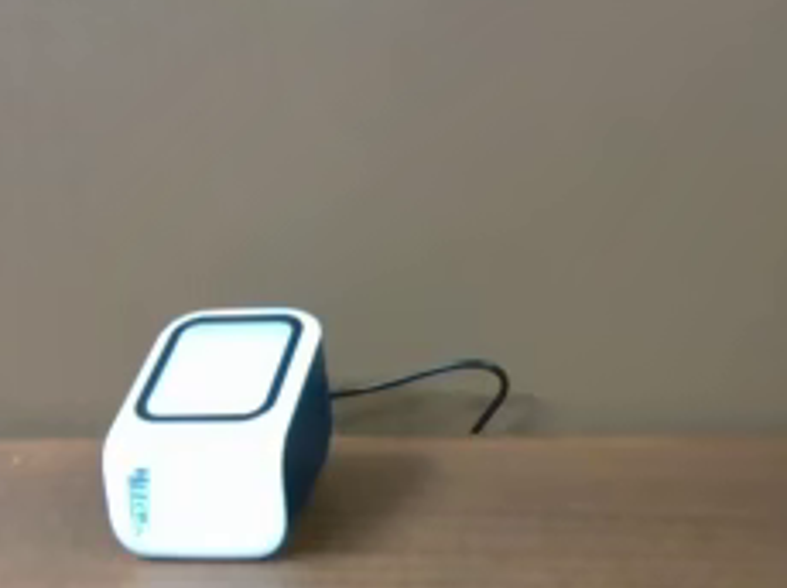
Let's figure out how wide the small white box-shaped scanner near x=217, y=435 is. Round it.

4in

